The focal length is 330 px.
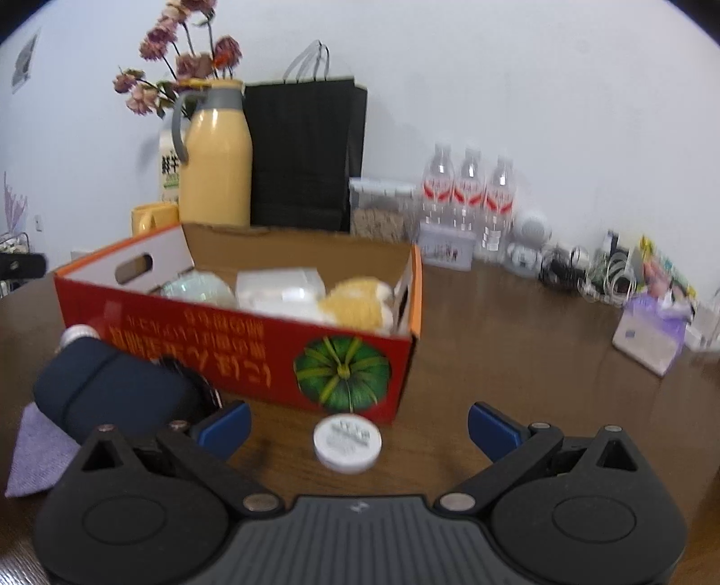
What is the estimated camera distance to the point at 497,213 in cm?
59.1

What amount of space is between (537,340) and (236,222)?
523mm

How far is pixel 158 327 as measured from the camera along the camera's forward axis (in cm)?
21.0

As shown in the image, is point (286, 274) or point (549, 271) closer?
point (286, 274)

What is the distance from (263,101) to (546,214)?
641 millimetres

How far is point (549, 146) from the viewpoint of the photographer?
1.802 feet

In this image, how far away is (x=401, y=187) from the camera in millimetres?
564

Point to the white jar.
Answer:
(348, 443)

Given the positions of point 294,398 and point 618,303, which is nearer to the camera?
point 294,398

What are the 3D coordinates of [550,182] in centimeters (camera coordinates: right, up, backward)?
(40.2, 30.3, -58.2)

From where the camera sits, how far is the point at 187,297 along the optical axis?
0.249 meters

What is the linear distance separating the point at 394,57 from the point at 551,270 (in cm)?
56.1

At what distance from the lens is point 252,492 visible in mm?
59

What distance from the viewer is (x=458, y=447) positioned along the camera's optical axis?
20.7 centimetres

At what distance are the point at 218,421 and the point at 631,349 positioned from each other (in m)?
0.481

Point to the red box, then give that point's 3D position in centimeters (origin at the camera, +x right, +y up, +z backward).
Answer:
[252, 342], at (-6.7, -1.1, -20.1)

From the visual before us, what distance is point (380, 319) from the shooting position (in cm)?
24.6

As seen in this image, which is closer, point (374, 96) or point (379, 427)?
point (379, 427)

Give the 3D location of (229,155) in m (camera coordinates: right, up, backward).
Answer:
(-0.226, 0.292, -0.493)
